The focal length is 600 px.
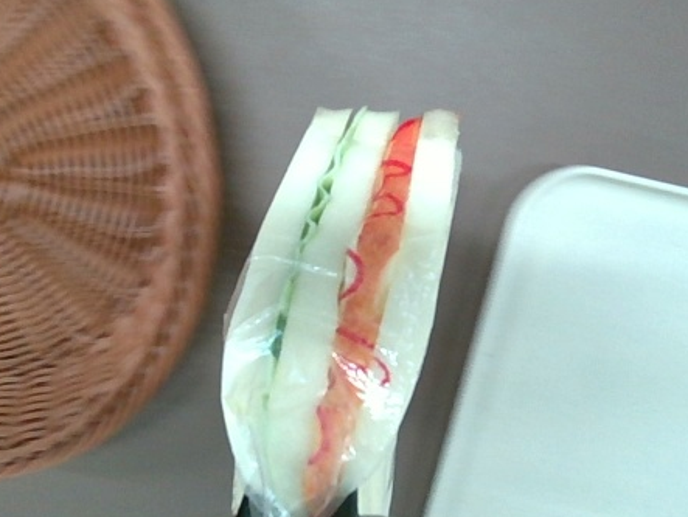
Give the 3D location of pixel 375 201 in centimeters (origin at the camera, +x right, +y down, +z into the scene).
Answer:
(0.8, -1.5, 15.9)

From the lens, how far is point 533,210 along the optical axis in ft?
0.956

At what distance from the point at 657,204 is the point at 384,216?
7.67 inches

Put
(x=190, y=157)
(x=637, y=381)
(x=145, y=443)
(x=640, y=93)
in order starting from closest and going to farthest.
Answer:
(x=190, y=157)
(x=640, y=93)
(x=637, y=381)
(x=145, y=443)

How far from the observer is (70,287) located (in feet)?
1.006

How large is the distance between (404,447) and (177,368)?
131mm

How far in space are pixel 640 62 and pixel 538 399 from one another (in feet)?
0.562

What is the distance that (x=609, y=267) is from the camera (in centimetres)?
29.7

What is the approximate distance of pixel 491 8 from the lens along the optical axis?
0.279 metres

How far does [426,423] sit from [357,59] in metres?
0.189

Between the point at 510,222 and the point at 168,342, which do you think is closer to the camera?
the point at 168,342

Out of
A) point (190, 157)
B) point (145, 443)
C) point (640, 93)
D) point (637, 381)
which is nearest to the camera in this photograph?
point (190, 157)

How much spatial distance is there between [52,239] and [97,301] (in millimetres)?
37

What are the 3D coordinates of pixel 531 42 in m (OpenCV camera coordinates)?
(0.086, -0.099, 0.281)

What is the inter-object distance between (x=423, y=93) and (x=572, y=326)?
5.44 inches

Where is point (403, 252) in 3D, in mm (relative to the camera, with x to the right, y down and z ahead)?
(15, -1, 150)

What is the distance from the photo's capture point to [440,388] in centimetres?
31.7

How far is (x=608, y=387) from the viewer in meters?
0.309

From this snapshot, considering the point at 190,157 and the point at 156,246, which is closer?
the point at 190,157

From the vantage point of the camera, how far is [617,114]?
284mm

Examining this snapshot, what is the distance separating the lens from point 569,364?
308 mm

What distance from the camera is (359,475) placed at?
13.1 centimetres

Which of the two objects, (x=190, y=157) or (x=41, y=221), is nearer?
(x=190, y=157)
